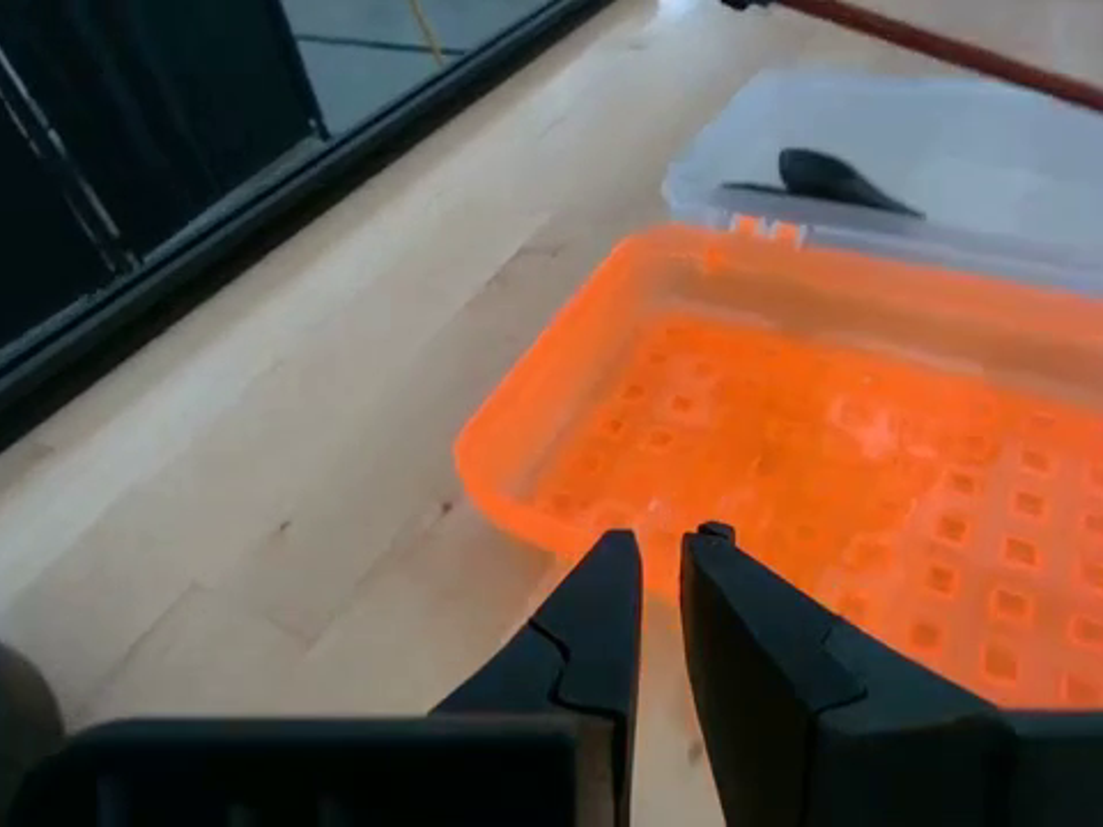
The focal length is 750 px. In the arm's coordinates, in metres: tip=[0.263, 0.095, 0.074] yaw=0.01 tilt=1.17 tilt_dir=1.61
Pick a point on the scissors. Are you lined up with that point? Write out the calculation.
Scissors: at (821, 175)
Going straight down, the gripper lands at: (654, 777)
Gap right in the picture ≈ 0.086 m
Gap up in the picture ≈ 0.228 m
Picture right, in the arm's axes = (cos(yaw), sin(yaw)) = (cos(0.01), sin(0.01)) = (1.000, 0.010)
Picture up, in the arm's axes = (-sin(yaw), cos(yaw)) = (-0.010, 1.000)
Move = gap right × picture right + gap up × picture up = 0.086 × (1.000, 0.010) + 0.228 × (-0.010, 1.000) = (0.084, 0.229) m
New position = tip + move = (0.263, 0.095) + (0.084, 0.229) = (0.347, 0.324) m
Length of the move = √(0.084² + 0.229²) = 0.244 m
Lined up (within 0.02 m)? 0.244 ≥ 0.02, so no
